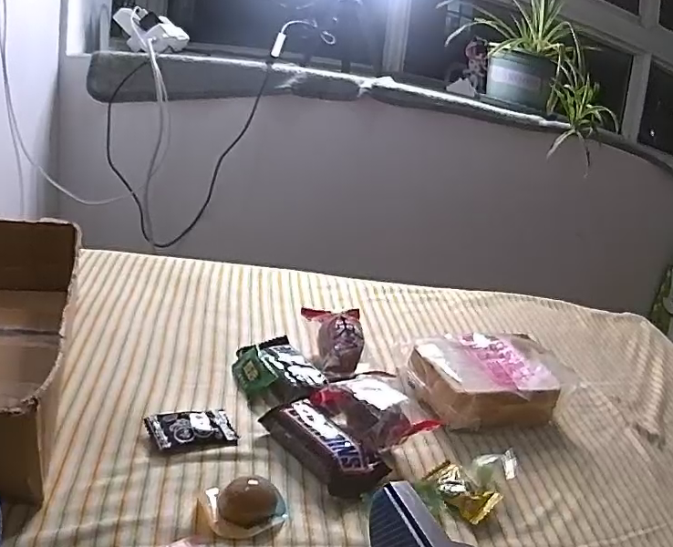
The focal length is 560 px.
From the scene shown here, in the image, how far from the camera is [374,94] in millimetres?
838

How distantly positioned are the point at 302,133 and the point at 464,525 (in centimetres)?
66.8

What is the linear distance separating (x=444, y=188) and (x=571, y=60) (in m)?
0.34

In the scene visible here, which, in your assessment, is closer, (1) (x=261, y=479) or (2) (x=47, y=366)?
(1) (x=261, y=479)

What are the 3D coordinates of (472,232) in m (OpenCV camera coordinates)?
(0.235, -0.073, 0.942)

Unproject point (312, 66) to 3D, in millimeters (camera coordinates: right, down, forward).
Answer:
(-26, -349, 907)

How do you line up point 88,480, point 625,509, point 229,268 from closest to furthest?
point 88,480 → point 625,509 → point 229,268

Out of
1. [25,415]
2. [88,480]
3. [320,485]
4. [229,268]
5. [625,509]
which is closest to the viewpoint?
[25,415]

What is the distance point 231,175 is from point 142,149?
0.14 m

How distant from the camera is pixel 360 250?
924 mm

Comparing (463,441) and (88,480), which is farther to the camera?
(463,441)

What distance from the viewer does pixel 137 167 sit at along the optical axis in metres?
0.81

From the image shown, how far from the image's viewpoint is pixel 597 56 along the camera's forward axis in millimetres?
1647

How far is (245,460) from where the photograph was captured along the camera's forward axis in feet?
0.96

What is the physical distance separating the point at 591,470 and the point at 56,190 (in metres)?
0.81

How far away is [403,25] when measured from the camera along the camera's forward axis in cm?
151.2

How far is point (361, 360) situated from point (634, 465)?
230 mm

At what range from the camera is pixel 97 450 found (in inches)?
10.70

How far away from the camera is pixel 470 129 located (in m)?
0.88

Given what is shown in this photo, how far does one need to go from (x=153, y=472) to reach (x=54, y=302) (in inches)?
8.08

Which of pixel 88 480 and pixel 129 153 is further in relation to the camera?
pixel 129 153

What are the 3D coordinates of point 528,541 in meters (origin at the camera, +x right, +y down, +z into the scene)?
(0.116, 0.141, 0.277)

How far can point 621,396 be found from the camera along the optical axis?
45.6 cm
